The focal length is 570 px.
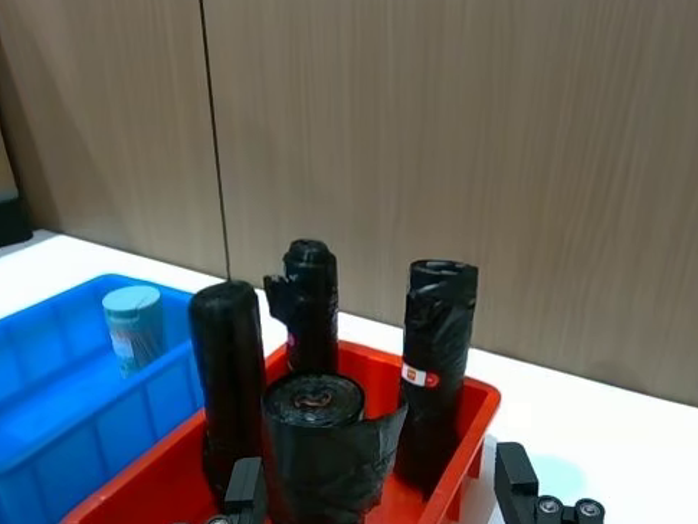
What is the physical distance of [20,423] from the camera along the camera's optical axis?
0.481 m

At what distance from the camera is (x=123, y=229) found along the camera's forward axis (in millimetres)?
814

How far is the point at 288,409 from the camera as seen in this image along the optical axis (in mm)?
240

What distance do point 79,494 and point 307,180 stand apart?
0.374 metres

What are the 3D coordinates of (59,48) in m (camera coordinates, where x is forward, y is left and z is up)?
(0.740, 0.367, 0.271)

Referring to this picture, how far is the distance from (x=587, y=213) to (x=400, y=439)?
25.8 centimetres

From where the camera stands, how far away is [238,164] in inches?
26.36

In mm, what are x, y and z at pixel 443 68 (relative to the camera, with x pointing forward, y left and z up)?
(511, -85, 172)

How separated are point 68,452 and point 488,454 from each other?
30.9cm

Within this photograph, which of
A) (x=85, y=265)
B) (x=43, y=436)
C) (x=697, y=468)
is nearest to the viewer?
(x=43, y=436)

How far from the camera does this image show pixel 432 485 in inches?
15.65

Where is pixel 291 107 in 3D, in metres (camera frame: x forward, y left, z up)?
(0.607, 0.060, 0.162)

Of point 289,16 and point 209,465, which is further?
point 289,16

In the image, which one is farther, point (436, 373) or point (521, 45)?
point (521, 45)

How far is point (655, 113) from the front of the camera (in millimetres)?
438

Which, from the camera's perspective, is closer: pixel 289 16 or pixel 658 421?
pixel 658 421

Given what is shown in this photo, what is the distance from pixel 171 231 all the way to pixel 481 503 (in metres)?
0.540

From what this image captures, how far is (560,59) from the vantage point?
46.0 cm

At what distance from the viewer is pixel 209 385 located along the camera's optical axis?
0.339 meters

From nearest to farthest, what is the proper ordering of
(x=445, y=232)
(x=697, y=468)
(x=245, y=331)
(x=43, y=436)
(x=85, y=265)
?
1. (x=245, y=331)
2. (x=43, y=436)
3. (x=697, y=468)
4. (x=445, y=232)
5. (x=85, y=265)

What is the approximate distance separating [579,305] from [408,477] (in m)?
0.239

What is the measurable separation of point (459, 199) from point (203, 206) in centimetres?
33.7

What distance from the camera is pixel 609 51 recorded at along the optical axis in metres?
0.440
